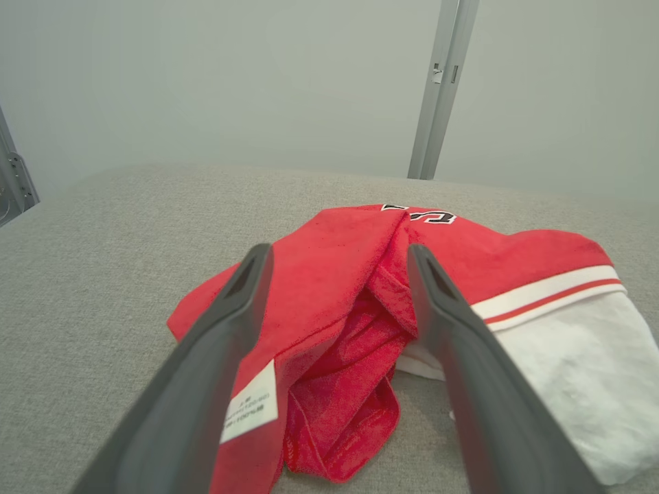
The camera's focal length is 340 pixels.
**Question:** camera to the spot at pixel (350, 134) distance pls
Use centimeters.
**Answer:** Approx. 73.0 cm

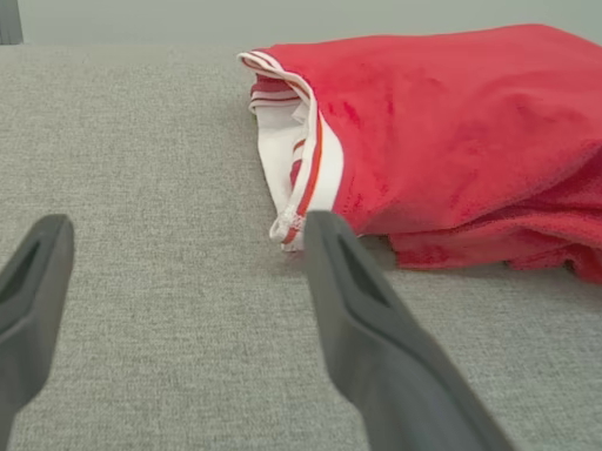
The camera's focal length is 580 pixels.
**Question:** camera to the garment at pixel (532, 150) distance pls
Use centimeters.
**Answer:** Approx. 23.8 cm

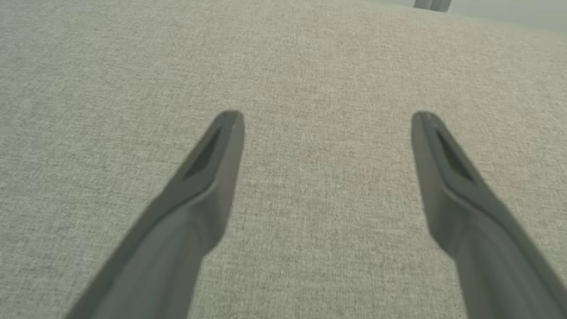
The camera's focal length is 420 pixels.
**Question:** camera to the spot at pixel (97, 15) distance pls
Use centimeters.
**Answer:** Approx. 32.0 cm

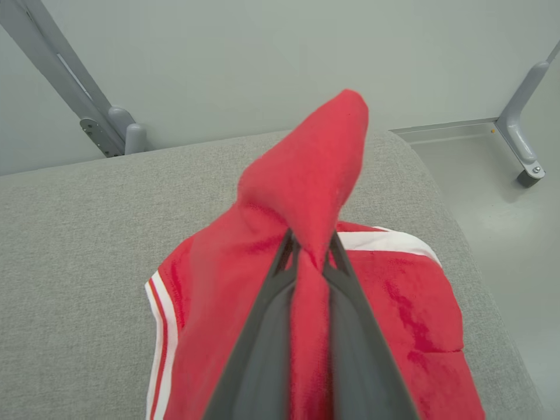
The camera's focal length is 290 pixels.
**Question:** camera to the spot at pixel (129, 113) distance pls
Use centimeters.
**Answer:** Approx. 59.0 cm

